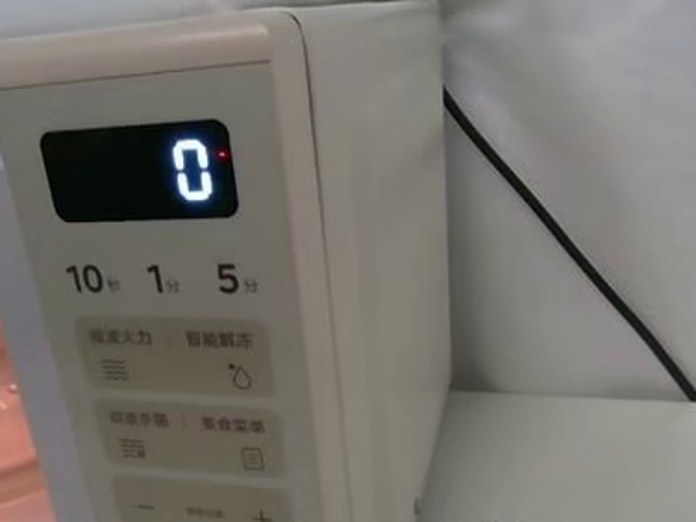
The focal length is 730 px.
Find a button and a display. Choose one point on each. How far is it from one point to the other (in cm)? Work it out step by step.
Button: at (230, 515), depth ≈ 21.9 cm
Display: at (160, 171), depth ≈ 18.1 cm
Gap across the image ≈ 9.7 cm
Depth gap = 21.9 - 18.1 = 3.8 cm
Distance = √(gap across the image² + depth gap²) = √(9.7² + 3.8²) = 10.4 cm
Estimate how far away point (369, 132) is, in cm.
24.7
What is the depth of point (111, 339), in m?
0.206
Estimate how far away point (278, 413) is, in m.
0.200
